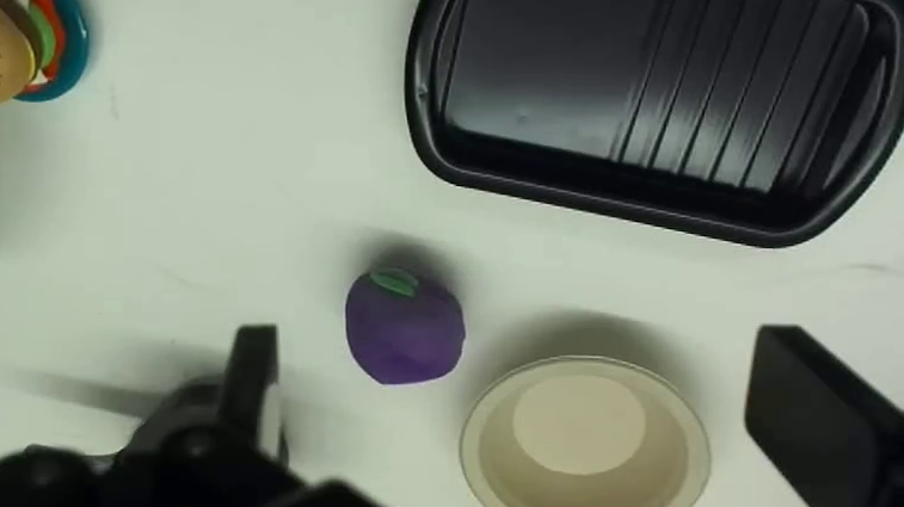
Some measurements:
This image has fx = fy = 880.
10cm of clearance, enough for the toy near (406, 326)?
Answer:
yes
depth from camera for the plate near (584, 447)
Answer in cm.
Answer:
61.2cm
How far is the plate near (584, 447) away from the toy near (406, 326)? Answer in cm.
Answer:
18.2cm
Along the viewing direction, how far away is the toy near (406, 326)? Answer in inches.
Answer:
20.7in
